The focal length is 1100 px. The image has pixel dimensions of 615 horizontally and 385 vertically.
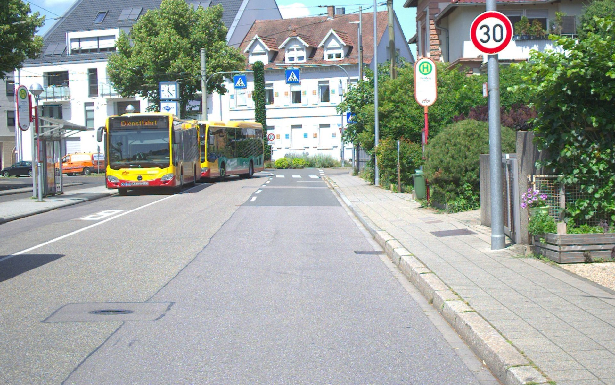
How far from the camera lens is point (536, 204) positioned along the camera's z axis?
46.6 feet

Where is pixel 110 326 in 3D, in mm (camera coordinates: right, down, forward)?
(-1820, 1273, 10249)

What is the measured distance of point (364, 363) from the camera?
834cm

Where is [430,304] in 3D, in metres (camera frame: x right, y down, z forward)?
(1.34, 1.23, 11.73)

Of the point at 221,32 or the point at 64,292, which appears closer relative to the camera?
the point at 64,292

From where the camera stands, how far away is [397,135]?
38.8 m

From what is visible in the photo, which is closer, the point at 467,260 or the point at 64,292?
the point at 64,292

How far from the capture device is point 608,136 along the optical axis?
47.5 feet

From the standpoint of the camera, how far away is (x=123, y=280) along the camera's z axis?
45.6ft

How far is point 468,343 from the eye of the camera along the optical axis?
30.8 feet

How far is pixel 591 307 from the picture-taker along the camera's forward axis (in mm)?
10119

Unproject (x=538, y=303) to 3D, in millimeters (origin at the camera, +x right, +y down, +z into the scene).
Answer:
(2260, 1105, 10622)

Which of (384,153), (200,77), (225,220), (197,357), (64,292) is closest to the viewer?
(197,357)

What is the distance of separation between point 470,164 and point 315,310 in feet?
44.0

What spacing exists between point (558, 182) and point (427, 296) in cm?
312

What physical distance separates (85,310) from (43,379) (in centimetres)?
336

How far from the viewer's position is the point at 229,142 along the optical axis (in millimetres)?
58722

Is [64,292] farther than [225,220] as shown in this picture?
No

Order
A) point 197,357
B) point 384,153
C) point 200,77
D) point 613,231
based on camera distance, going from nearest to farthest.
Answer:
point 197,357, point 613,231, point 384,153, point 200,77

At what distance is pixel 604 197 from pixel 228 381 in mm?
8250

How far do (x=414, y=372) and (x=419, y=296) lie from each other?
14.6 ft

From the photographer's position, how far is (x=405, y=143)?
126 feet

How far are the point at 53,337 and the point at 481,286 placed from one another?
15.8ft
